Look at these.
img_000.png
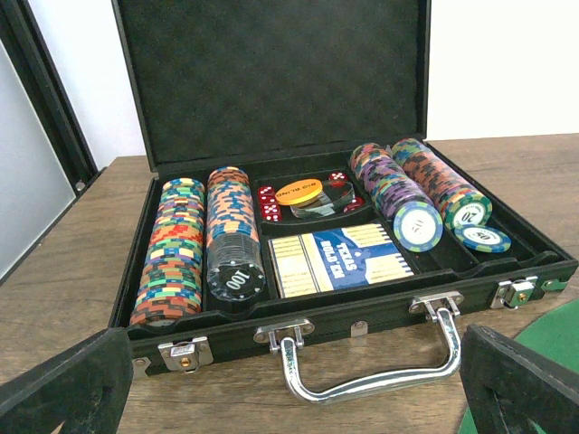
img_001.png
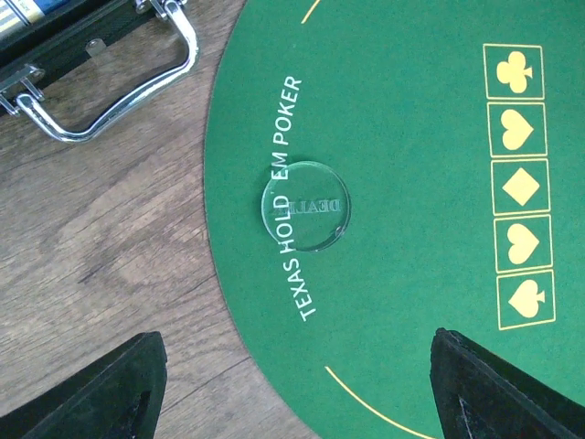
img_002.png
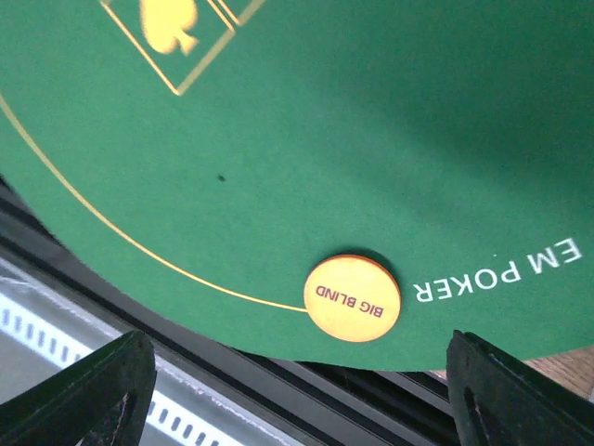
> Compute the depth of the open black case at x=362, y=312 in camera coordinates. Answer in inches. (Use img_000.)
8.4
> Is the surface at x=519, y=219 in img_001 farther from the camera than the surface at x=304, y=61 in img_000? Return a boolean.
False
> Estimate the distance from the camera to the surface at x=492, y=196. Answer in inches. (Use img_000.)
11.6
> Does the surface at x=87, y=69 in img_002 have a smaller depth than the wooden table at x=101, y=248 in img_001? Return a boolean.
True
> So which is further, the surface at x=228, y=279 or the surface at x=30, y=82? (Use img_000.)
surface at x=30, y=82
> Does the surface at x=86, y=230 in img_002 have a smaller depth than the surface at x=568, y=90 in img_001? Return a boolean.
True
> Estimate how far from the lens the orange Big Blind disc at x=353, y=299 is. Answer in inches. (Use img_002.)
7.1
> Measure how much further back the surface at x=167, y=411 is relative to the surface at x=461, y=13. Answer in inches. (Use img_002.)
5.0
